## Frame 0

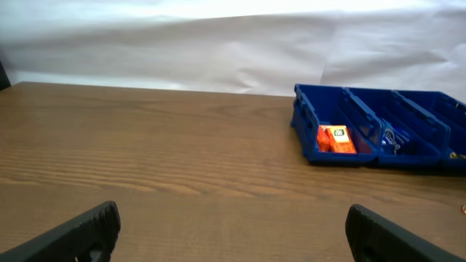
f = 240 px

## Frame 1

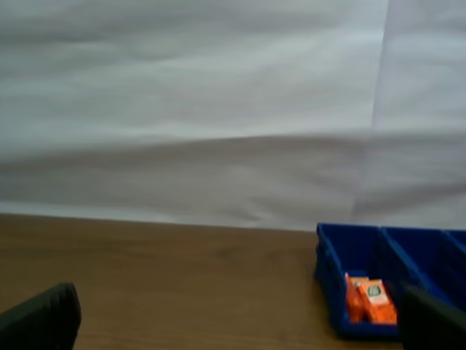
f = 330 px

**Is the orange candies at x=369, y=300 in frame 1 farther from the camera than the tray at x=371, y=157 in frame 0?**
Yes

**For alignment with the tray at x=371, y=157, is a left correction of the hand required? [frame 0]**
No

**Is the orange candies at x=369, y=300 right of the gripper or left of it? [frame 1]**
Right

